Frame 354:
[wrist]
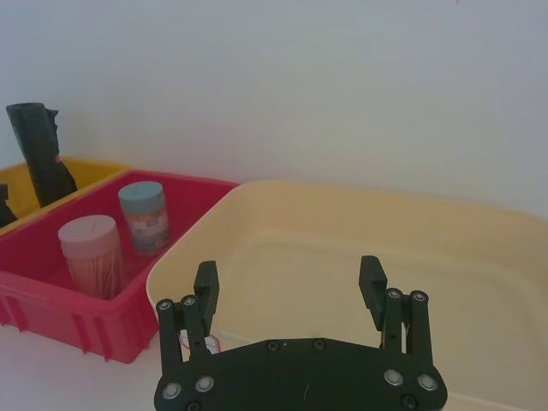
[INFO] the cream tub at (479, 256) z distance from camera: 0.371 metres.
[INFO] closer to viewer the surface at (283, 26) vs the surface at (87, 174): The surface at (283, 26).
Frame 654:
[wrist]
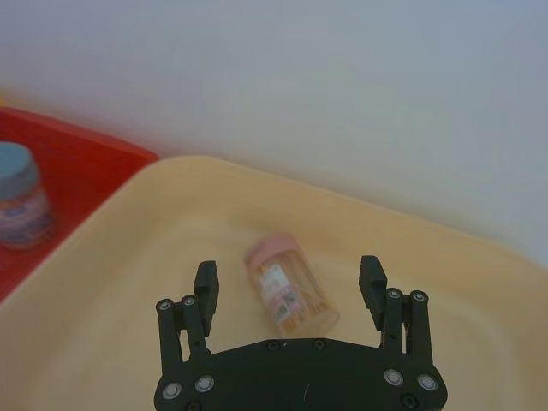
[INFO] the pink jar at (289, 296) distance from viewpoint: 0.250 metres.
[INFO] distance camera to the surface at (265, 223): 0.313 metres.
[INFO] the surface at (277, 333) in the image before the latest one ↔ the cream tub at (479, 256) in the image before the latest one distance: 0.241 metres.
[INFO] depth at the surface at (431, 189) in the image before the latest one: 0.399 metres.
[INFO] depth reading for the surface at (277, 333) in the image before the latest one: 0.305 metres.
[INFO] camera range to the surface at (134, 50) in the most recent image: 0.295 metres.
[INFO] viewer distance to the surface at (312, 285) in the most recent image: 0.260 metres.
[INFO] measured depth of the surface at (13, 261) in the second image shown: 0.278 metres.
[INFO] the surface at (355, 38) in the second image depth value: 0.232 metres.
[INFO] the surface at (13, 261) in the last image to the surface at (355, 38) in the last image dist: 0.322 metres.
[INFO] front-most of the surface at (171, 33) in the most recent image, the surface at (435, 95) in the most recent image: The surface at (435, 95) in the most recent image.
